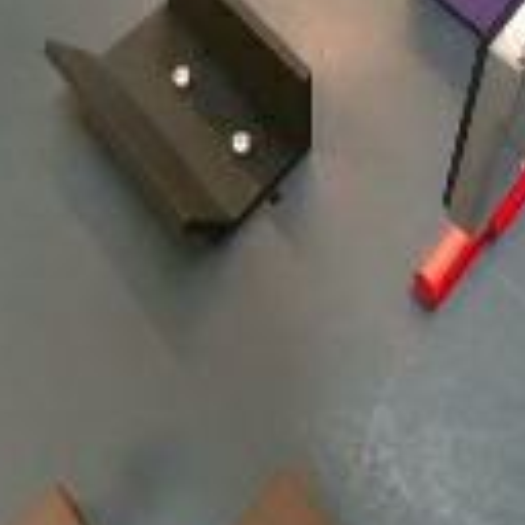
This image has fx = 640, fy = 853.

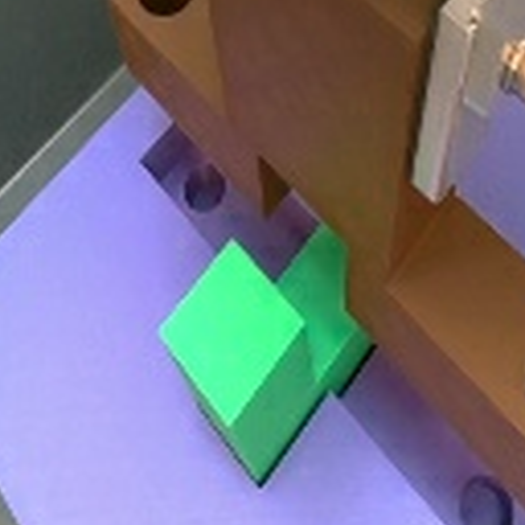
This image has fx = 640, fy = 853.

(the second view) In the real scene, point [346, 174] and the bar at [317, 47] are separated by 0.029 metres, point to point.
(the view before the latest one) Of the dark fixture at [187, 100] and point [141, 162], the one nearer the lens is point [141, 162].
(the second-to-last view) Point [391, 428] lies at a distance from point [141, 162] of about 0.151 metres.
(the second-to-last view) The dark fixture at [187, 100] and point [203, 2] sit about 0.043 metres from each other.
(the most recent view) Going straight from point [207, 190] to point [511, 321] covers 0.162 metres.
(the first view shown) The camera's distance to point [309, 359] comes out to 0.312 metres.
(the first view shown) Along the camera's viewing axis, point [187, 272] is 0.332 metres out.
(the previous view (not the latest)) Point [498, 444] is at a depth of 0.293 metres.
